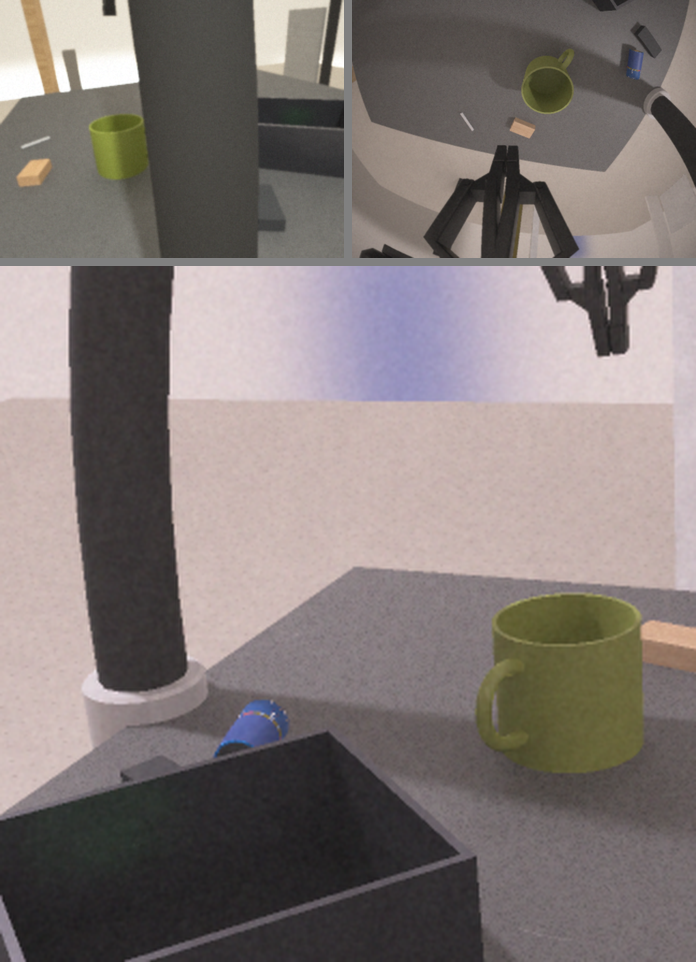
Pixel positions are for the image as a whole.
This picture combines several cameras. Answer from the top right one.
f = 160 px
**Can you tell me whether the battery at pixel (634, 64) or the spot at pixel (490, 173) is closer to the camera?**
the spot at pixel (490, 173)

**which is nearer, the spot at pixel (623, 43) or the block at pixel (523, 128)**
the spot at pixel (623, 43)

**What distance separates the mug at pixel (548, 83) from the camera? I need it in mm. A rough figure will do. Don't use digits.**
three hundred thirty-six millimetres

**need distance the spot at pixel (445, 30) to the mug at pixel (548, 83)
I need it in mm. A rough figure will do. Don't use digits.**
two hundred sixty-six millimetres

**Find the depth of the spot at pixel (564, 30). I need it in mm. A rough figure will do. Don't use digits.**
two hundred sixty-two millimetres

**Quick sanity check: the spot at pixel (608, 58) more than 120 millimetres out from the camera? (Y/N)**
Y

